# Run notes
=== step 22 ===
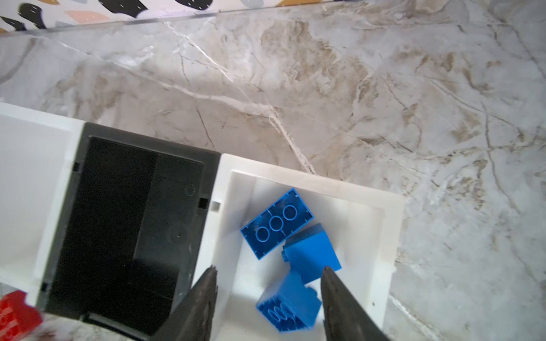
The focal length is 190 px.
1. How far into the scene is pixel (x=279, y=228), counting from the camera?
Roughly 174 millimeters.
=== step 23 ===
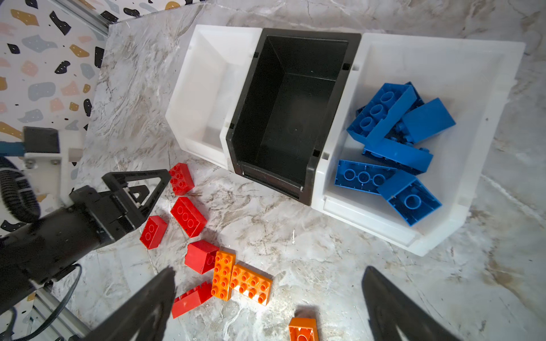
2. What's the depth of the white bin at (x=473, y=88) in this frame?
Roughly 179 millimeters.
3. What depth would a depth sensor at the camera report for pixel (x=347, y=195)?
Roughly 244 millimeters.
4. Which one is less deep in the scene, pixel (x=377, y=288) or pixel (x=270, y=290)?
Pixel (x=377, y=288).
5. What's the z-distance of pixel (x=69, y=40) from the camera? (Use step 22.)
Roughly 267 millimeters.
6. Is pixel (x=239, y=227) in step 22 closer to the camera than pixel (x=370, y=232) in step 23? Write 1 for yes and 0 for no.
1
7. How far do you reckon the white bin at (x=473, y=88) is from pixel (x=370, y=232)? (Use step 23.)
Roughly 162 millimeters.
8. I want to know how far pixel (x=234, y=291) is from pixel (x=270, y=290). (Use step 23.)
Roughly 64 millimeters.
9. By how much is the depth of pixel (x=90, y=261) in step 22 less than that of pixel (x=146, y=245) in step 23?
187 millimeters.
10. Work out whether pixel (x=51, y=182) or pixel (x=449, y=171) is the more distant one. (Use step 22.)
Pixel (x=51, y=182).
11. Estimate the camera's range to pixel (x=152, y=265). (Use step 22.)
Roughly 214 millimeters.
